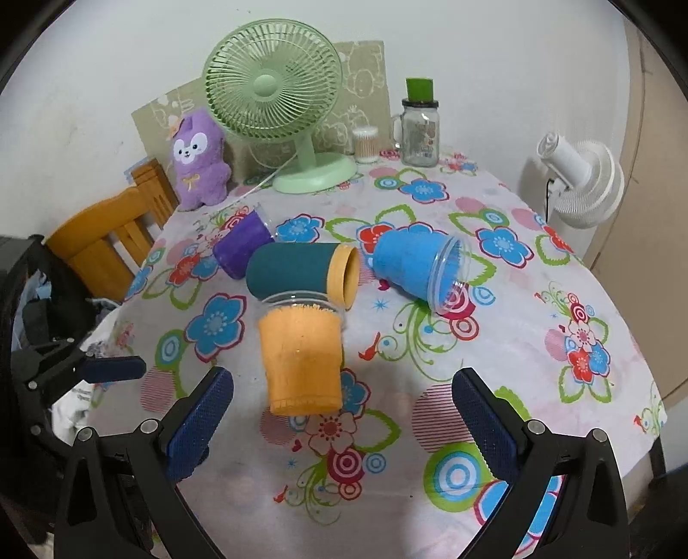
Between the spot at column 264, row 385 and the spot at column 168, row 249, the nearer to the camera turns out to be the spot at column 264, row 385.
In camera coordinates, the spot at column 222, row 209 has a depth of 47.5 cm.
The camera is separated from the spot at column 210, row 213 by 47.9 cm.
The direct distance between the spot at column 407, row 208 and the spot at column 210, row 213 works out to 38.5 cm.
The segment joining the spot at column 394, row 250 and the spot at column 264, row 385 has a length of 17.4 cm.
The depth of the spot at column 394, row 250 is 24.2 cm.
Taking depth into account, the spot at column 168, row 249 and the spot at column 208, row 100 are 27.6 cm apart.
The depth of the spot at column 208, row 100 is 29.2 cm.
